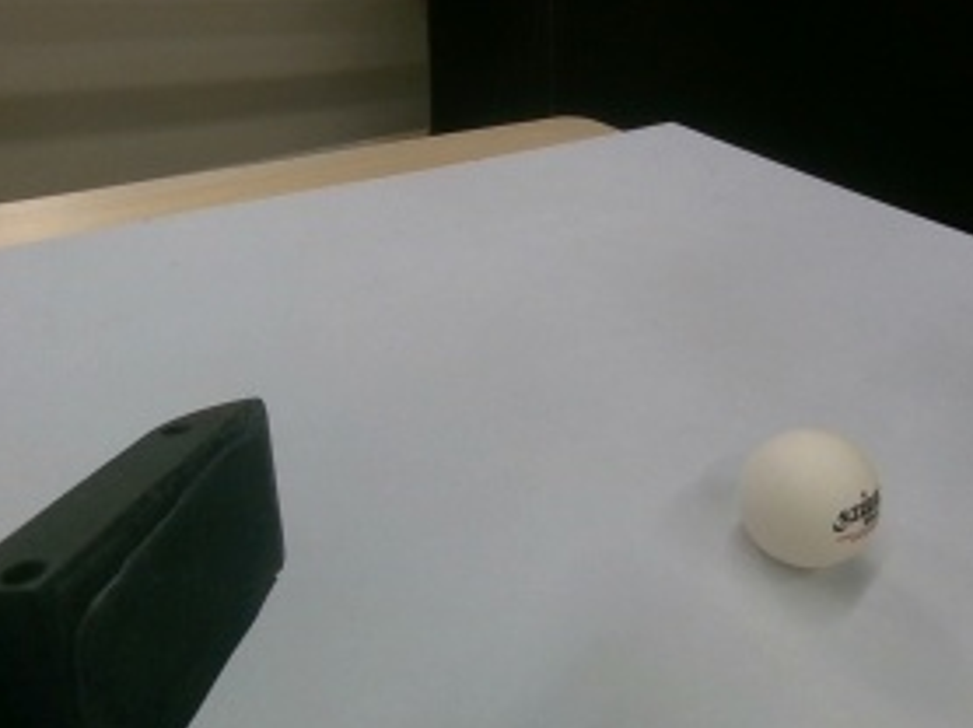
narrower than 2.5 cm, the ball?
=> No.
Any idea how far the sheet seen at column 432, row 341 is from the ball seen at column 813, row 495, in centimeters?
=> 16.2
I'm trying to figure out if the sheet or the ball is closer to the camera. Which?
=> ball
